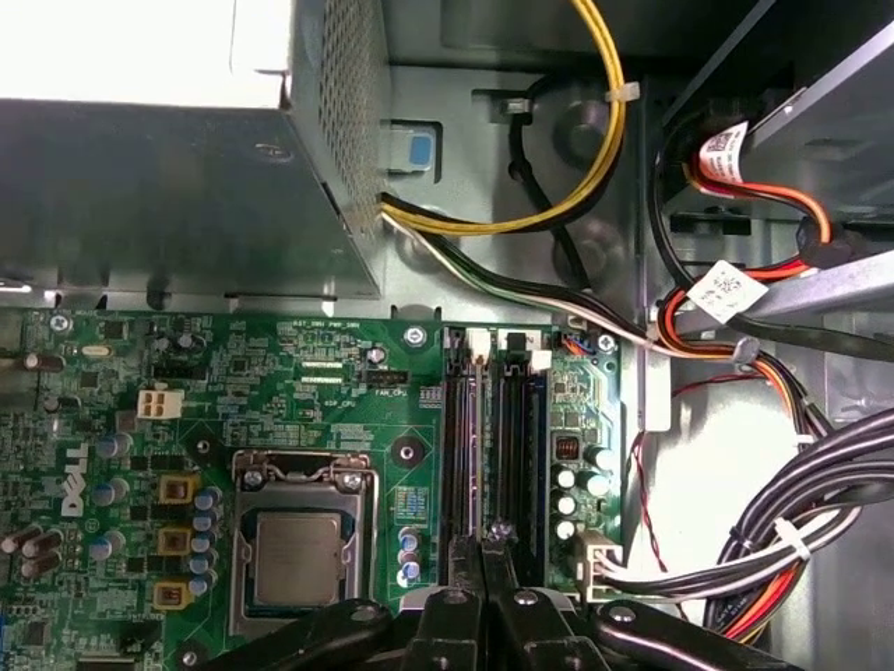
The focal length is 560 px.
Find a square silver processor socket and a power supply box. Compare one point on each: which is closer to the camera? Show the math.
Square silver processor socket: at (296, 547), depth ~ 19.7 cm
Power supply box: at (168, 183), depth ~ 9.7 cm
Depths: 9.7 < 19.7
Closer to the camera: power supply box
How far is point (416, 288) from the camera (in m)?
0.221
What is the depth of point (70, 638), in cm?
19.6
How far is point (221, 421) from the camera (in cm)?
20.5
